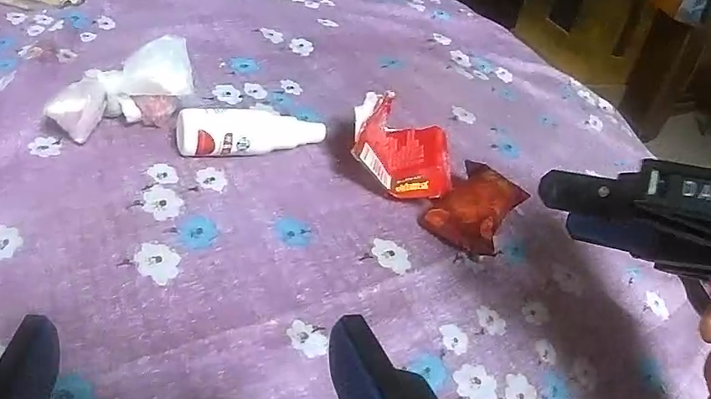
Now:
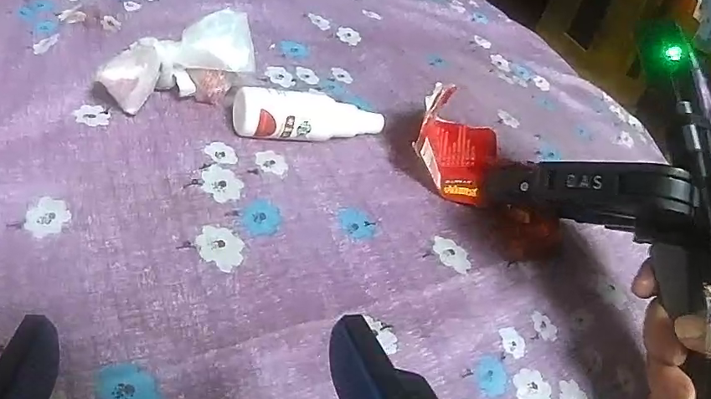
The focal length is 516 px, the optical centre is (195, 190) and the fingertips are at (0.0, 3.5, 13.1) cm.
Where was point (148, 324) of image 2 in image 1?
[87, 336]
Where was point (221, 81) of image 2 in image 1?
[164, 105]
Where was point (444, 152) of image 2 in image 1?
[393, 155]
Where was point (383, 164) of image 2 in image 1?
[324, 172]
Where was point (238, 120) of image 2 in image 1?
[180, 141]
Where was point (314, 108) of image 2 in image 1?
[253, 124]
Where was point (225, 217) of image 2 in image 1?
[164, 234]
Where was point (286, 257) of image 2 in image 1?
[221, 268]
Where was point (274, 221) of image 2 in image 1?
[210, 234]
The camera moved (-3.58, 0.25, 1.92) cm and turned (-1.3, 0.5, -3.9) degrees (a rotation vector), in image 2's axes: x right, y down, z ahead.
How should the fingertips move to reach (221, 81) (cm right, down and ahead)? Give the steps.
Match in image 1: (164, 105)
Lens distortion: small
With the camera's turn undone = (164, 105) rotated by (1.3, -0.5, 3.9) degrees = (166, 91)
Shift in x = 166 - 221 = -55 px
Pixels from centre = 166 - 195 = -29 px
Depth = (focal length · move right - pixels from centre · move ahead) / shift = (516 · (-3.58) - (-29) · 1.92) / (-55) = (-1847.28 - (-55.68)) / (-55) = -1791.6 / (-55) = 32.6 cm
Right of the camera = (x - centre x) · depth / focal length = (221 - 195) · 32.6 / 516 = 1.6 cm
Down from the camera = (y - centre y) · depth / focal length = (81 - 190) · 32.6 / 516 = -6.9 cm
From the fingertips = (right, down, depth) - fingertips = (1.6, -6.9, 32.6) - (0.0, 3.5, 13.1) = (1.6, -10.4, 19.5) cm
Between the fingers? no
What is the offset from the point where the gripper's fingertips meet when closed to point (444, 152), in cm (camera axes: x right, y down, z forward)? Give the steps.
Match in image 1: (393, 155)
Lens distortion: too large to triangulate
Depth ≈ 29.3 cm
Right of the camera ≈ 15.4 cm
Down from the camera ≈ -2.3 cm
From the fingertips = (right, down, depth) - fingertips = (15.4, -2.3, 29.3) - (0.0, 3.5, 13.1) = (15.4, -5.8, 16.2) cm
Between the fingers? no
